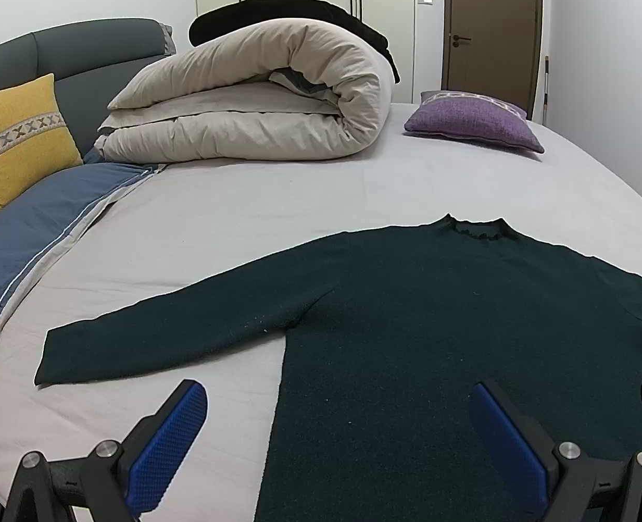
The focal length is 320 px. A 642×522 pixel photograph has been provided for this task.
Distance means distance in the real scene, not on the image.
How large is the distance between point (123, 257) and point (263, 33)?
53.4 centimetres

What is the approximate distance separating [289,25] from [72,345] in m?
0.69

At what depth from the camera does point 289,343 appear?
297 millimetres

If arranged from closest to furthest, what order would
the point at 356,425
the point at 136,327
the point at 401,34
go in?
the point at 356,425 < the point at 136,327 < the point at 401,34

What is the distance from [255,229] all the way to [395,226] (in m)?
0.21

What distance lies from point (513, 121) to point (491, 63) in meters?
1.83

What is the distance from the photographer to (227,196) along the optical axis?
592mm

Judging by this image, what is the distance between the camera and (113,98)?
3.417 feet

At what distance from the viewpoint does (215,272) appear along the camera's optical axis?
402mm

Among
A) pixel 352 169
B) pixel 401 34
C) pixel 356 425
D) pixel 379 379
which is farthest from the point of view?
pixel 401 34

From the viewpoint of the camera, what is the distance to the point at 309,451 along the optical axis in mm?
206

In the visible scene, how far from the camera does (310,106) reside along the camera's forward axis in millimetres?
680

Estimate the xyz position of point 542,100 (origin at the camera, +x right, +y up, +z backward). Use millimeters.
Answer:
(1780, 1368, -1884)

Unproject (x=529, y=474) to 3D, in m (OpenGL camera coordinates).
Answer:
(0.055, -0.055, -0.055)

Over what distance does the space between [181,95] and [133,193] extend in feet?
0.96

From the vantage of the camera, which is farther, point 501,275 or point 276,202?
point 276,202

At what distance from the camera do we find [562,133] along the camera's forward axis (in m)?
1.70

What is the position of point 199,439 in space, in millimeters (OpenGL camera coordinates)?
(-106, -149, -224)

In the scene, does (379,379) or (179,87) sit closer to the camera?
(379,379)

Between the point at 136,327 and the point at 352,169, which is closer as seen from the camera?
the point at 136,327

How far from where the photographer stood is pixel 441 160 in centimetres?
67.5

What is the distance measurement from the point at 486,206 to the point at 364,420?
0.44 m

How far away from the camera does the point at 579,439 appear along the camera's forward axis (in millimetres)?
156
